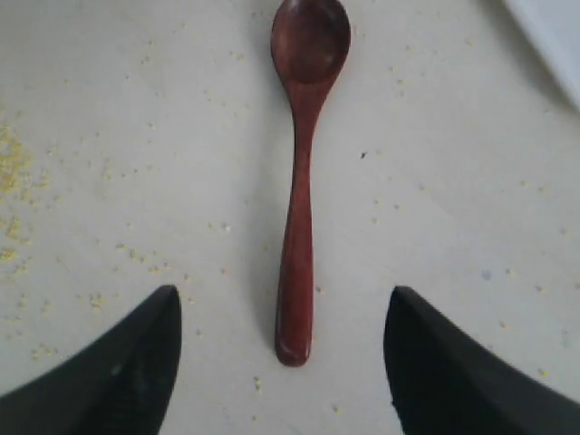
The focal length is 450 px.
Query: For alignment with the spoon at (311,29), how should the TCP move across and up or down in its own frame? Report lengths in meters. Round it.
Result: Right: 0.01 m; up: 0.07 m
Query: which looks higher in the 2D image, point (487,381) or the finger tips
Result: The finger tips
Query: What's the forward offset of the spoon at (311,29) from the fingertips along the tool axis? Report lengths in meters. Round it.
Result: About 0.14 m
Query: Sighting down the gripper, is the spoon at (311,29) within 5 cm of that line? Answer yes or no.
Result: No
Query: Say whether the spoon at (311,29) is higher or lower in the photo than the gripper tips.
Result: Higher
